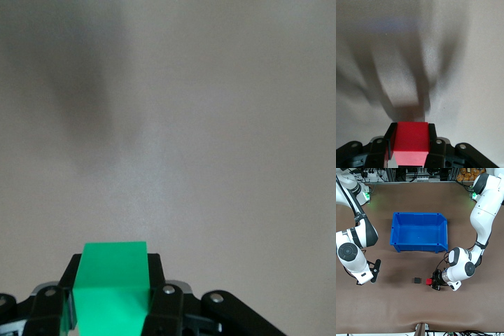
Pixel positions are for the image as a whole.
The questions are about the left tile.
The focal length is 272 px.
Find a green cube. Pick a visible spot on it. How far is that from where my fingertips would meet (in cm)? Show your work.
Where the fingertips would meet: at (116, 267), depth ≈ 16.4 cm
Green cube: at (113, 288), depth ≈ 11.7 cm
Forward = object depth − fingertip depth = 11.7 − 16.4 = -4.7 cm
Right of the fingertips ≈ 0.2 cm
Down from the fingertips ≈ -0.8 cm
Straight-line distance = √(forward² + right² + down²) = √((-4.7)² + 0.2² + (-0.8)²) = 4.8 cm
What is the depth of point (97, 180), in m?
0.319
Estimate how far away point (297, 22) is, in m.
0.292
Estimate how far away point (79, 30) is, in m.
0.275
